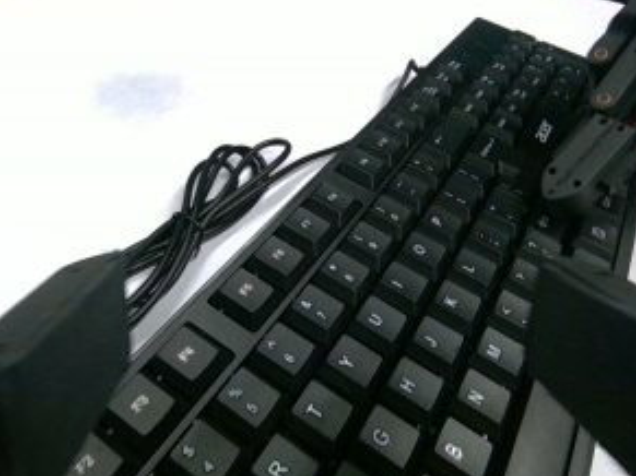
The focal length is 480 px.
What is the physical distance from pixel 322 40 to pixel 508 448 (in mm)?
277

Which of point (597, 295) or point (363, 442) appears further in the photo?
point (363, 442)

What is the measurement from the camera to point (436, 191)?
21.1 centimetres

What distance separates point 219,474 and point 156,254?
0.298ft

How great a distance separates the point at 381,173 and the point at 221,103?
0.107 meters

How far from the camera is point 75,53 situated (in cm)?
27.5

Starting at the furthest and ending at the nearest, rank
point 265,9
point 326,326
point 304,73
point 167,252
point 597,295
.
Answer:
1. point 265,9
2. point 304,73
3. point 167,252
4. point 326,326
5. point 597,295

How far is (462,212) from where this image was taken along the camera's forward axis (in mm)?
201

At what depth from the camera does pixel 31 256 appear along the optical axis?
6.94 inches

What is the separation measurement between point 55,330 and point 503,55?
31.4cm

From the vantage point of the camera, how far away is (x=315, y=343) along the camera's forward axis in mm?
152

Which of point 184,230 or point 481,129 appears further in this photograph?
point 481,129

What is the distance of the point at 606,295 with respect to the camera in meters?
0.076

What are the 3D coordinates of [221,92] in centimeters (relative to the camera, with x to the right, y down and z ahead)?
(-5.5, -8.3, 26.9)

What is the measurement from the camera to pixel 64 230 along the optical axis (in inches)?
7.37

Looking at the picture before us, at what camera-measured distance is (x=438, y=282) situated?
0.178 m

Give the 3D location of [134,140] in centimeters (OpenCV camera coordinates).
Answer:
(-9.1, -4.8, 23.1)

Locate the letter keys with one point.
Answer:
(377, 319)
